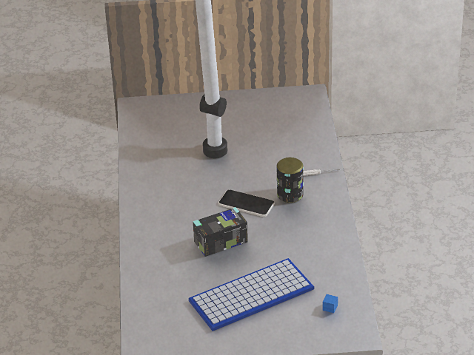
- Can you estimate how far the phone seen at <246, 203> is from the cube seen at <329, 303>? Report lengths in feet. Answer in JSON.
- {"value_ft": 1.6}
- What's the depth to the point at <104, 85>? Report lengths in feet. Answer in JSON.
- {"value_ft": 18.4}
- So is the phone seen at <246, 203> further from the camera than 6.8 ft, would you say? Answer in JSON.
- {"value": true}
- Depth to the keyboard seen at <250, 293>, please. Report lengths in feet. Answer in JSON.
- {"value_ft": 12.0}
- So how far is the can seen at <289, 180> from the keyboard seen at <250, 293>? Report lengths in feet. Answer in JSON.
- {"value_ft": 1.3}
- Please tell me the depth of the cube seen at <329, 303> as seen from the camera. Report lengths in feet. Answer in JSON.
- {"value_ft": 11.8}
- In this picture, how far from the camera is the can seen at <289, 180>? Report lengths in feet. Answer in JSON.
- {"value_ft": 12.8}
